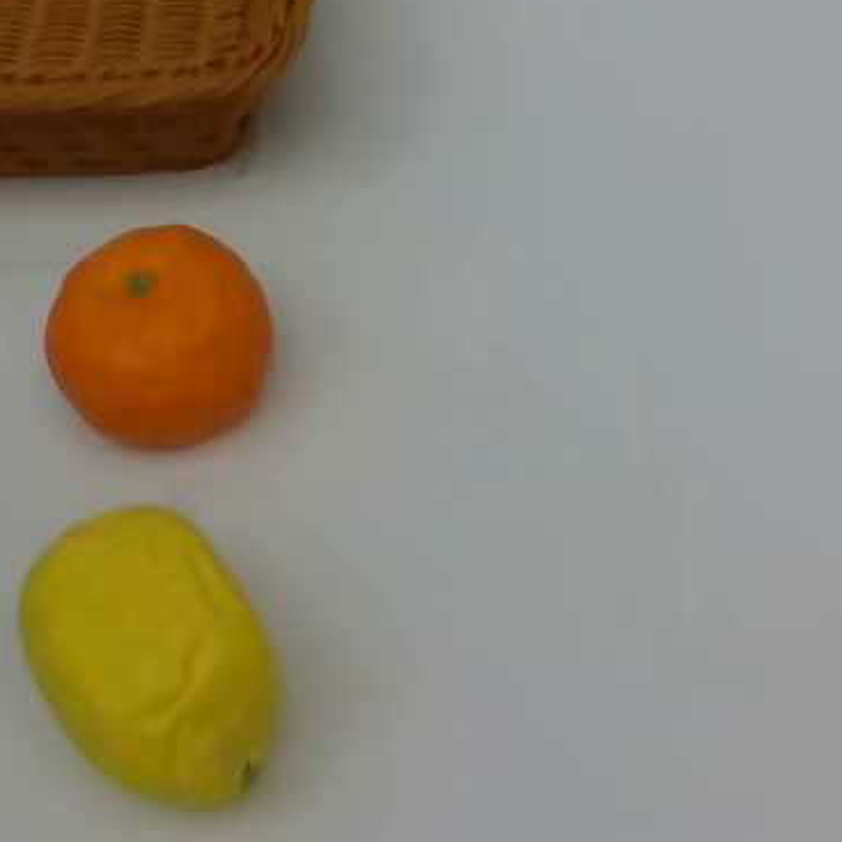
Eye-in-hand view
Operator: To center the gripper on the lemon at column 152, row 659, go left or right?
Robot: Left
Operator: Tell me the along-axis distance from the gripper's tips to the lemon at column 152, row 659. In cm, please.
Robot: 18.7 cm
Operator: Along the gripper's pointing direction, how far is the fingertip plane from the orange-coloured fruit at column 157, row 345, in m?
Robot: 0.281 m
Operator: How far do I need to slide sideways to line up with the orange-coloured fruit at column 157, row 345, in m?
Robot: 0.052 m to the left
